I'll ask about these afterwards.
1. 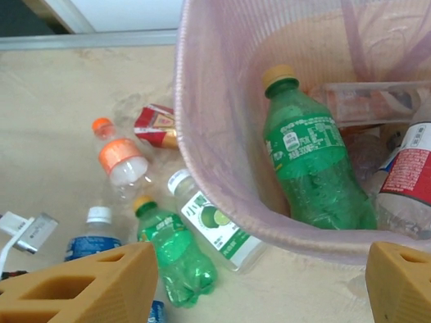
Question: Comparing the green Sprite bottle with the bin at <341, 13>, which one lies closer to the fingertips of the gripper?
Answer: green Sprite bottle

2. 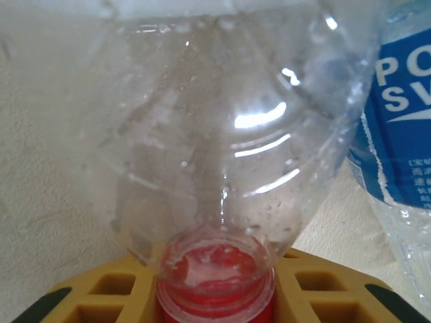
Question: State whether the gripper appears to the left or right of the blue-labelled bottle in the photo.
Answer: left

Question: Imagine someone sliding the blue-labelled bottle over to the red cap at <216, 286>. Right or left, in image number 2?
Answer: left

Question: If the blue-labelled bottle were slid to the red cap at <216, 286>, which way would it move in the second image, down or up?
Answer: down

